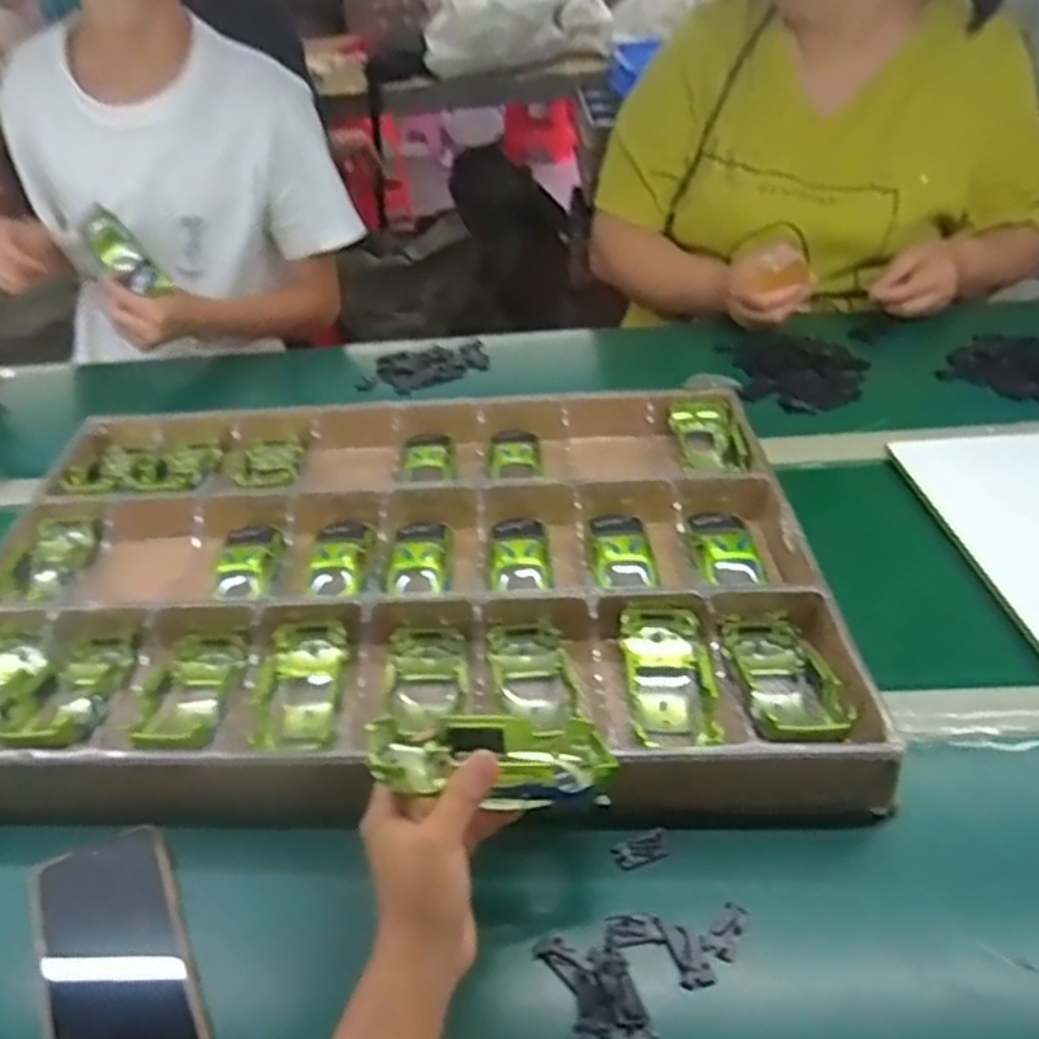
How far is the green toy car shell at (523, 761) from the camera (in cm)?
46.2
